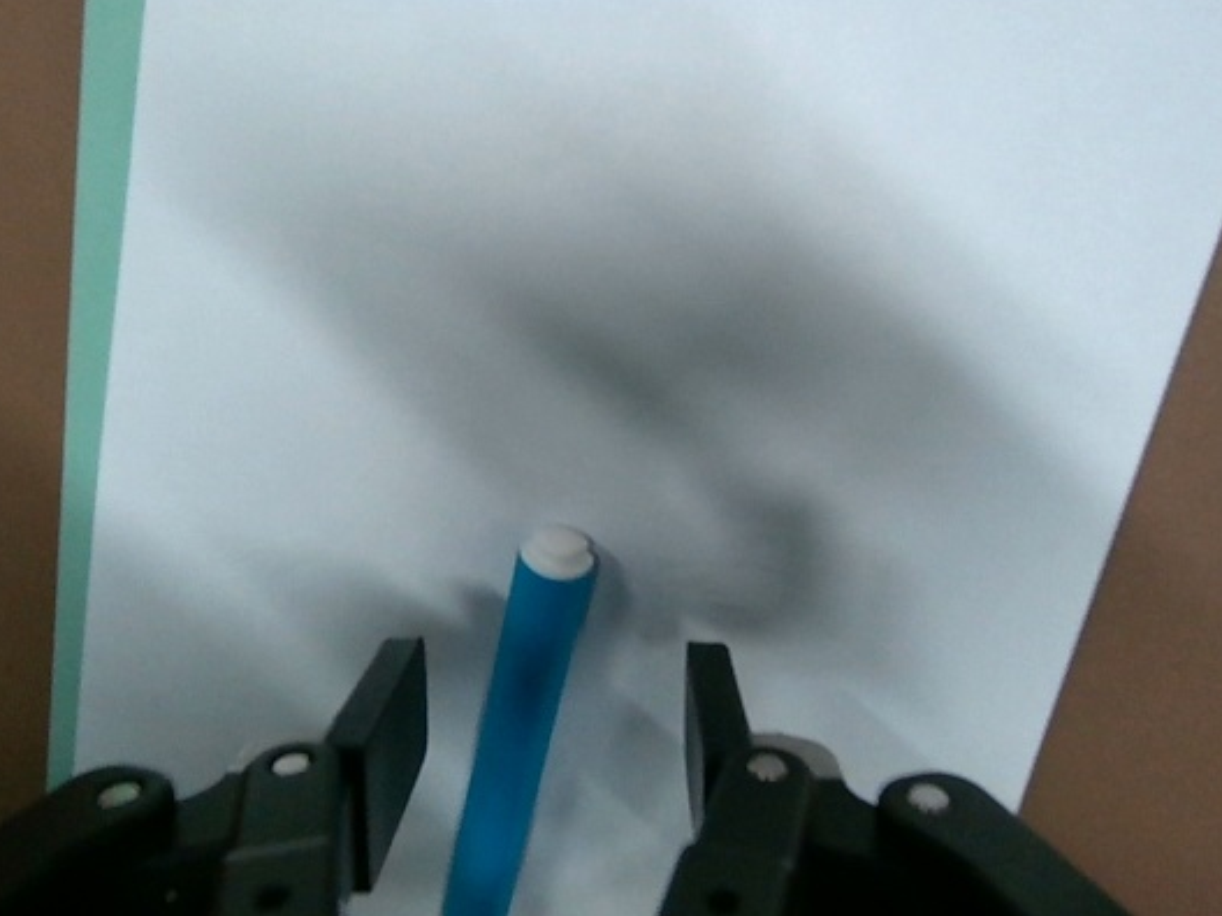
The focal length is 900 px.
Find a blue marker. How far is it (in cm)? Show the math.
Position in the image: (555, 571)
Edge pixels: (482, 718), (550, 734)
Span in the image = sqrt((550 - 482)^2 + (734 - 718)^2) = 70 px
Physical span: about 1.5 cm
Depth = focal length * physical span / span in the image = 900 * 1.5 / 70 = 19.3 cm
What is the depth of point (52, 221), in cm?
18.8
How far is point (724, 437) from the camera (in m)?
0.182
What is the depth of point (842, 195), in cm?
17.0
